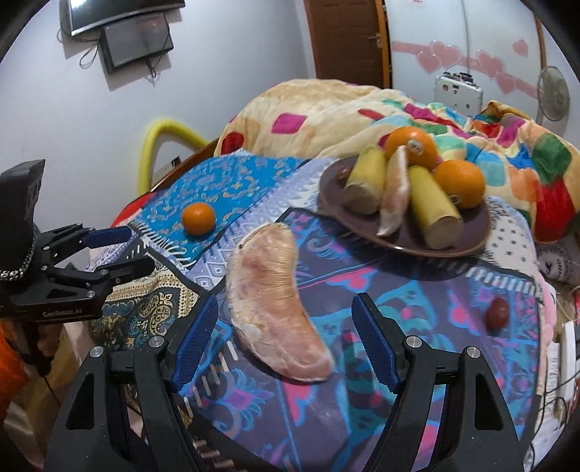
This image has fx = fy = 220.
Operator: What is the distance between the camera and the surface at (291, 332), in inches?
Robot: 4.6 in, roughly.
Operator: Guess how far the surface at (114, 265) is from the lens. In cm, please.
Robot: Depth: 13.5 cm.
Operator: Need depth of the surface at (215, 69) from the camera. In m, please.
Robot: The surface at (215, 69) sits about 1.170 m away.
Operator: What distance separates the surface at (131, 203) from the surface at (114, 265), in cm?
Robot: That's roughly 49.7 cm.
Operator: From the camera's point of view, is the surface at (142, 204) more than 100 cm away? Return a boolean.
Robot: false
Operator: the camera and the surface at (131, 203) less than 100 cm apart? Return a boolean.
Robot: true
